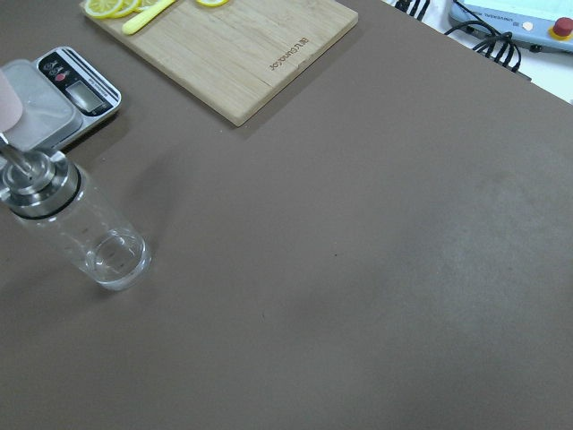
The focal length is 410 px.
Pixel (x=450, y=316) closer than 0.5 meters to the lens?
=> yes
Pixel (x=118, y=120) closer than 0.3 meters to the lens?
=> no
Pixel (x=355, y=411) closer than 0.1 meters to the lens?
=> no
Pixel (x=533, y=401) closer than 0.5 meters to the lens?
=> yes
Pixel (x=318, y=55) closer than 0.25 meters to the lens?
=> no
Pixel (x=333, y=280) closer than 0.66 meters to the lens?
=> yes
